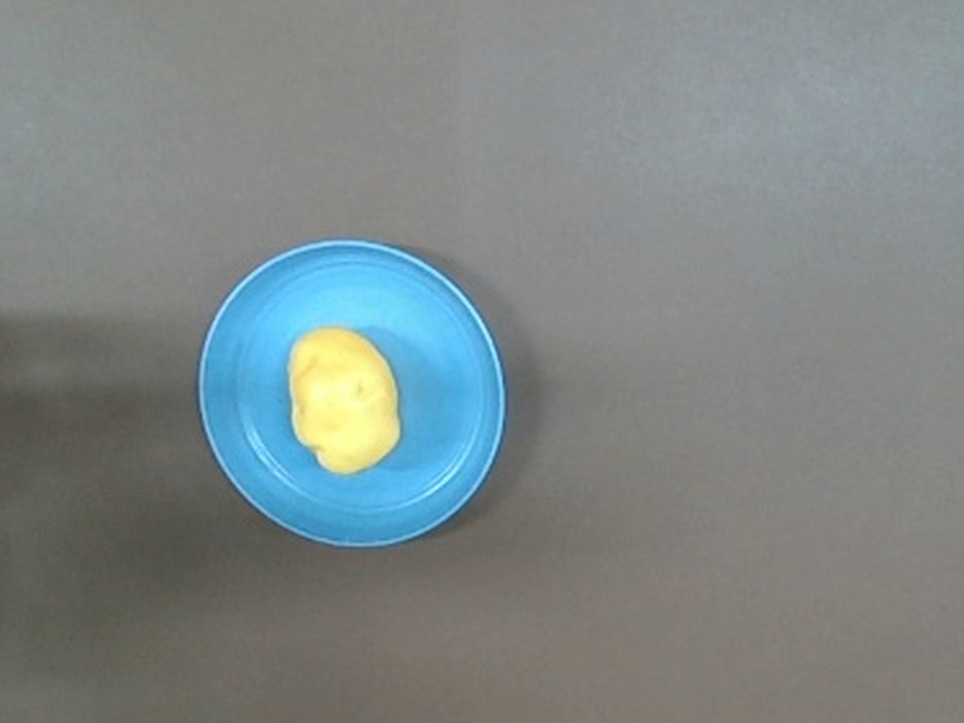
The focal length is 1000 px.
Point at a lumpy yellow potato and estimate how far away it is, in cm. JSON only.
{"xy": [344, 390], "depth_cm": 59.6}
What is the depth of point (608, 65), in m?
0.599
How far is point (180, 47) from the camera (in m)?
0.616
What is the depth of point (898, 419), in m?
0.629
